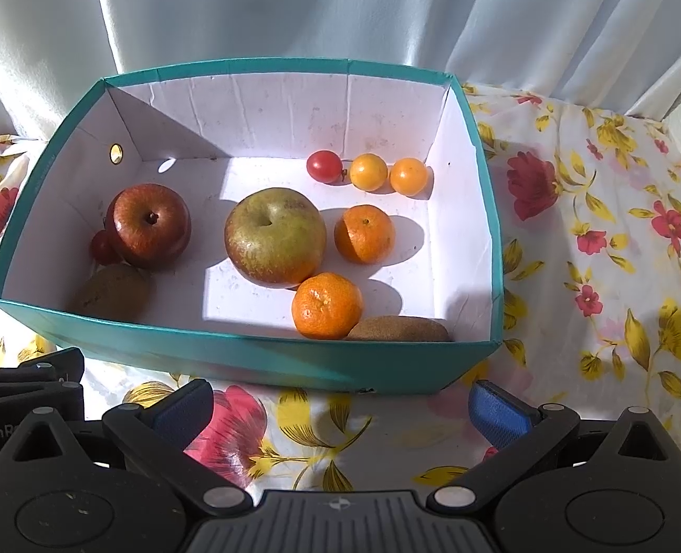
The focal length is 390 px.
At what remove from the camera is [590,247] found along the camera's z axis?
31.3cm

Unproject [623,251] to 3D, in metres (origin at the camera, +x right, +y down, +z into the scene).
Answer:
(0.279, -0.027, 0.313)

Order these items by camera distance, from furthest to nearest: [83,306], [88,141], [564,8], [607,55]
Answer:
[607,55], [564,8], [88,141], [83,306]

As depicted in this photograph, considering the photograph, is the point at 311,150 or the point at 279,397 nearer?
the point at 279,397

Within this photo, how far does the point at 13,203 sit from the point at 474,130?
18.32 inches

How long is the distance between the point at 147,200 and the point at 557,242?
34.0cm

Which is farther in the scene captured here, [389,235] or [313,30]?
[313,30]

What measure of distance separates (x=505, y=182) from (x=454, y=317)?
0.169m

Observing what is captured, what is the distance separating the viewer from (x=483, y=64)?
377 millimetres

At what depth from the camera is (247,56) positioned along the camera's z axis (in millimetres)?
343

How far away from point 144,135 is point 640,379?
1.620 feet

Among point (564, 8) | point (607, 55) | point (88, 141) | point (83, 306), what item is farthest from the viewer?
point (607, 55)

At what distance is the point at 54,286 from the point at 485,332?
28.5cm

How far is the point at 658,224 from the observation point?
33.4 centimetres

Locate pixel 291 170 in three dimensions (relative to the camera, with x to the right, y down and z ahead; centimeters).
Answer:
(-4.3, -9.4, 33.7)

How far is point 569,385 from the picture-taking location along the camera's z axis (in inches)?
10.07

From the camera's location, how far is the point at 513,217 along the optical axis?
0.322 meters

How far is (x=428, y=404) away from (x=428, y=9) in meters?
0.349

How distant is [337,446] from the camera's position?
0.236 meters

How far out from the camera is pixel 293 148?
0.333 meters

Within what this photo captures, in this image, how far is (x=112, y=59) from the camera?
29.7cm

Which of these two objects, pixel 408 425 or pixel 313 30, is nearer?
pixel 408 425

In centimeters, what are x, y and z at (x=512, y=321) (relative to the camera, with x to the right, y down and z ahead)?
(13.2, 3.4, 27.9)
